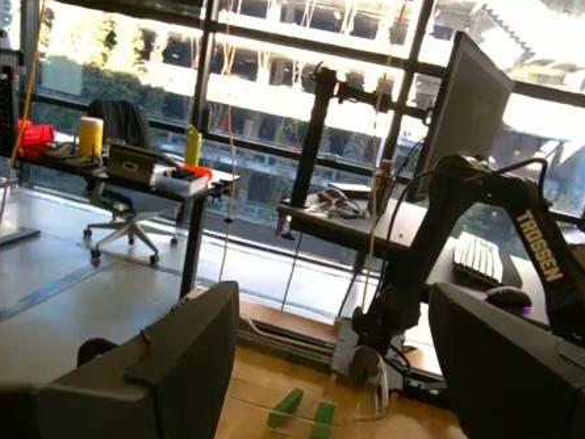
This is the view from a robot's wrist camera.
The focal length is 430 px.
<question>From where this photo was taken, how far away is pixel [210, 230]? (Unit: m) Just the number.</question>
<answer>3.63</answer>
<question>Tell me the distance between the camera and pixel [12, 249]. (Unit: m) Just the number.</question>
<answer>2.94</answer>
<question>distance from pixel [233, 292] to pixel [333, 166]? (Unit: m) Just the number.</question>
<answer>3.35</answer>
